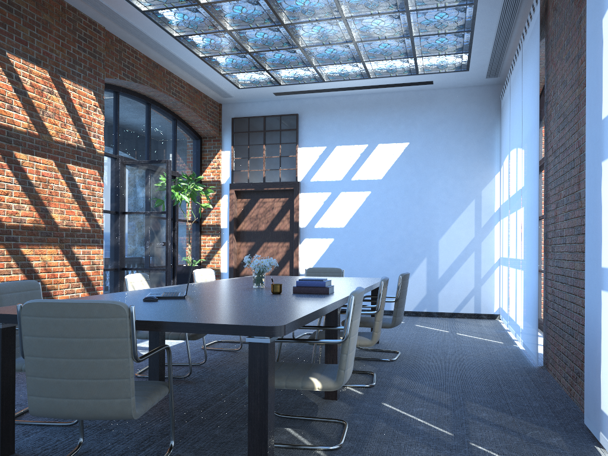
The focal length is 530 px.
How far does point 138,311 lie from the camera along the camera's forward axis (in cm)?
291

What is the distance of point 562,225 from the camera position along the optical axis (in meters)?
4.49

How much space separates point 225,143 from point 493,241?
530cm

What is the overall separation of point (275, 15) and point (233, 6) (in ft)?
1.71

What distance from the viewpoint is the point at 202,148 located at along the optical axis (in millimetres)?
10327

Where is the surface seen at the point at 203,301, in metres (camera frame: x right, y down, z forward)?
(-0.67, 0.35, 3.51)

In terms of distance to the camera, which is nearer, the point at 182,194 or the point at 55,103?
the point at 55,103

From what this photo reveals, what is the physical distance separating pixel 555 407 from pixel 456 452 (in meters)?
1.33

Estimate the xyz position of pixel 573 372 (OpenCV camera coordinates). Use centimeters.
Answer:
(209, 96, 408)

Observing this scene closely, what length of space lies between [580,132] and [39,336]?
3.80 metres

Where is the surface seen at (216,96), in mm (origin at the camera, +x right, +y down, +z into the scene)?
(-1624, -2829, 9758)

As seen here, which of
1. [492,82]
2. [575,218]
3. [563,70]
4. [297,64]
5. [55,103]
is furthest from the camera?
[492,82]

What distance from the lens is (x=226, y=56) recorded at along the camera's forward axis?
7.77 m

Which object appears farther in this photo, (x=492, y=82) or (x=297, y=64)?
(x=492, y=82)

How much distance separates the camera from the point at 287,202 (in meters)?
9.98

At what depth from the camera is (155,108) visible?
8.84 meters

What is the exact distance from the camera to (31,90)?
219 inches

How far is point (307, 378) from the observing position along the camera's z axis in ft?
10.2

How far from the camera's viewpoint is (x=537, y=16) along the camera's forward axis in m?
5.33

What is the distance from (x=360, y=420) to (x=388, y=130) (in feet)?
22.3

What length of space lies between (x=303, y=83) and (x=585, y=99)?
231 inches

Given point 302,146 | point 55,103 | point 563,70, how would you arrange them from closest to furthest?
1. point 563,70
2. point 55,103
3. point 302,146

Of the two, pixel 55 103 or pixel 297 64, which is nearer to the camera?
pixel 55 103
